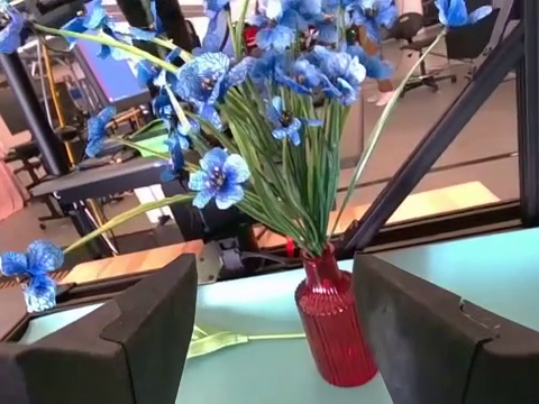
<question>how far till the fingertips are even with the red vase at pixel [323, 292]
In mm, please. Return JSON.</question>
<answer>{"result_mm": 155}</answer>
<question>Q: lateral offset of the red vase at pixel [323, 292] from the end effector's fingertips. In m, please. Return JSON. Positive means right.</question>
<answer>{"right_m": 0.054}</answer>
